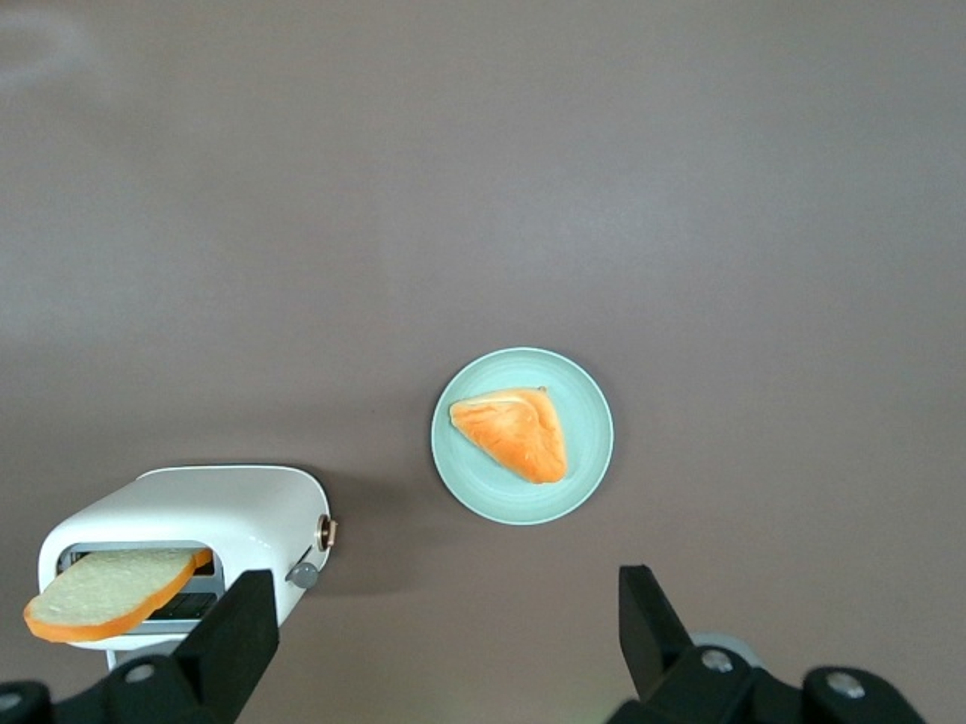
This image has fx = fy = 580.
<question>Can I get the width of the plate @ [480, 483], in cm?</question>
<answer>20.1 cm</answer>
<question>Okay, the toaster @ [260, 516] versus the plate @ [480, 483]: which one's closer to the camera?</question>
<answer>The toaster</answer>
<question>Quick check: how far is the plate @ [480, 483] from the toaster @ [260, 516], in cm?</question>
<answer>23.8 cm</answer>
